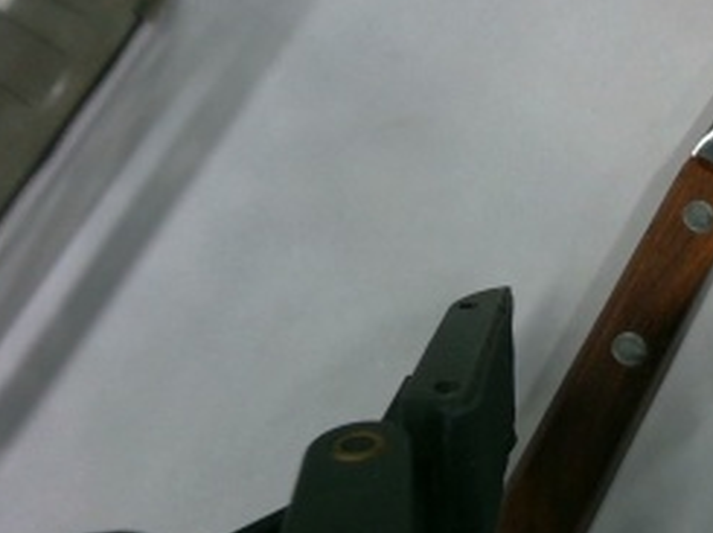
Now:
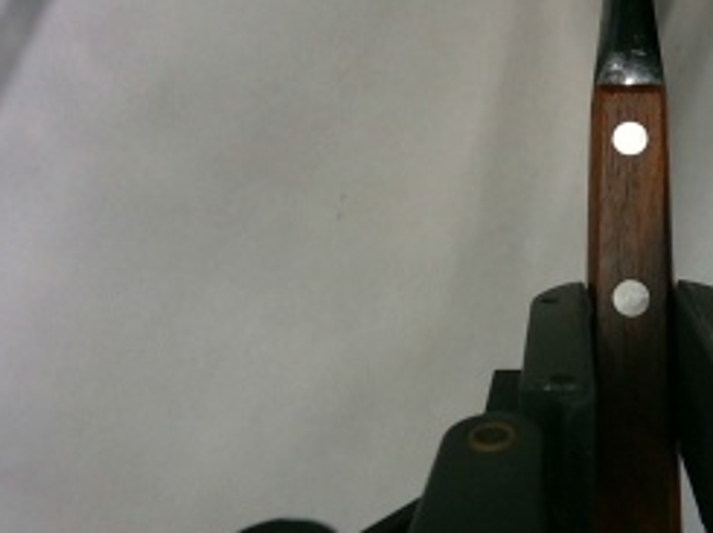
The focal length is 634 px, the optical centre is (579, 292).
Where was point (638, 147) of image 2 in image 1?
moved
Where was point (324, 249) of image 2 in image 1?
out of view
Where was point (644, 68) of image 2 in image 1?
moved
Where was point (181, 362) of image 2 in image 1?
[591, 50]
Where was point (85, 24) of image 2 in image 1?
out of view
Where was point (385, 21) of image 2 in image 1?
out of view
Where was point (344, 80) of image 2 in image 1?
out of view
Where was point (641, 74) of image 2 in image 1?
moved
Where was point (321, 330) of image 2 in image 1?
out of view
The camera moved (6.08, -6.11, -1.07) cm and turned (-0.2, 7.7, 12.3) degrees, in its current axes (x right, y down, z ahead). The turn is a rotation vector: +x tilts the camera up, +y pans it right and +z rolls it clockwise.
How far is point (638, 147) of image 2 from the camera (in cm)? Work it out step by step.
Same point in image 1: it moved, so can't triangulate
Estimated depth ≈ 9.2 cm
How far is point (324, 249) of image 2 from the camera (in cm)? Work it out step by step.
Same point in image 1: out of view, so can't triangulate
Estimated depth ≈ 14.1 cm
